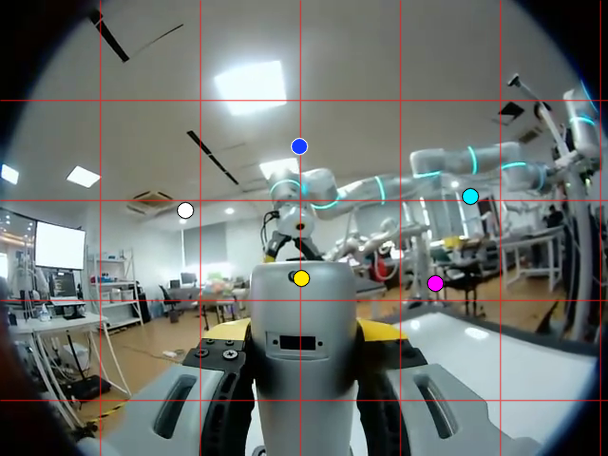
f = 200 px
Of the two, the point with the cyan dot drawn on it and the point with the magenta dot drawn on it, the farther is the point with the cyan dot drawn on it.
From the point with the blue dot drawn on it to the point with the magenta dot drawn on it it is 2.7 m.
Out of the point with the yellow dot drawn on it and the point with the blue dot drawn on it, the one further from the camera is the point with the blue dot drawn on it.
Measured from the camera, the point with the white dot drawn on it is 3.9 m away.
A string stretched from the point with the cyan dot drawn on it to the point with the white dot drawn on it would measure 7.1 m.
